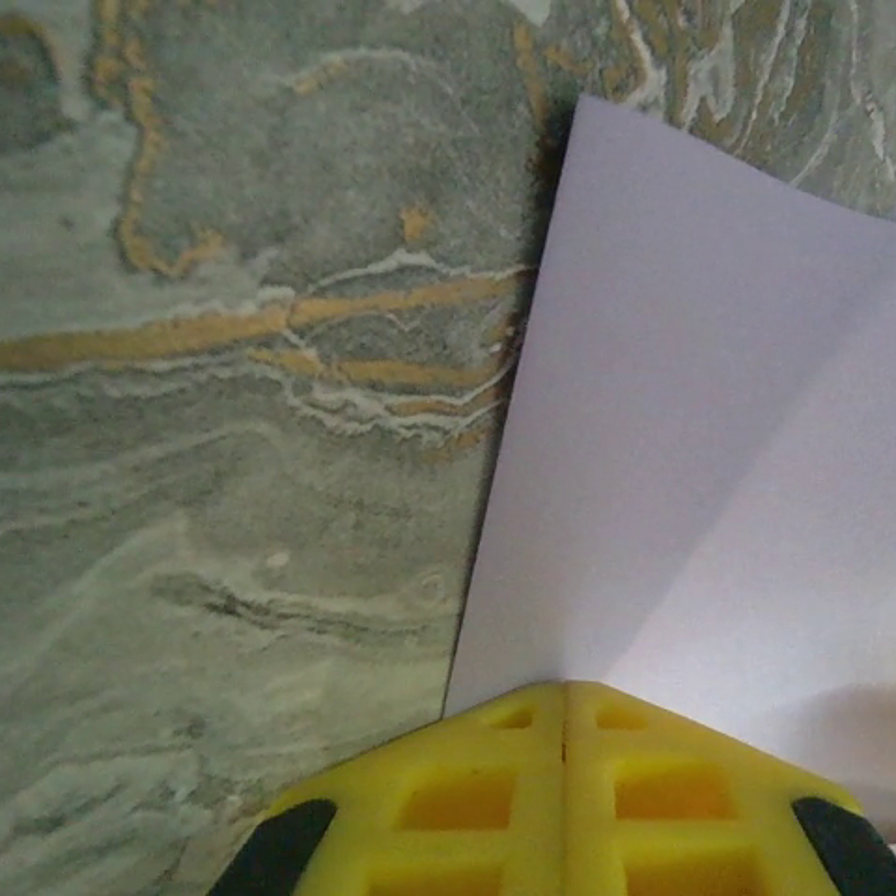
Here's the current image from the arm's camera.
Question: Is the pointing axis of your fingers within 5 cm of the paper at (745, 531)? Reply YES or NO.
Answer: YES

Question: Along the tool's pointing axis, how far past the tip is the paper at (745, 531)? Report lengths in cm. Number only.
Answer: 1.9

